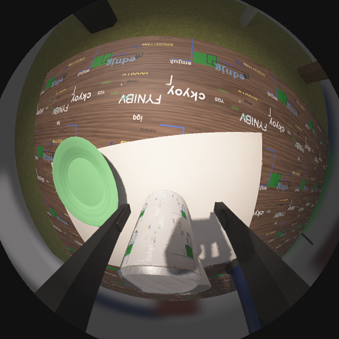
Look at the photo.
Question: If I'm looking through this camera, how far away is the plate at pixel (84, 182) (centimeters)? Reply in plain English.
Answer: 16.0 centimetres, roughly.

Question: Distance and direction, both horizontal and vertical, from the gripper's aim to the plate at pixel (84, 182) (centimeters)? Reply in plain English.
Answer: Move 15.1 centimetres to the left and 0.1 centimetres up.

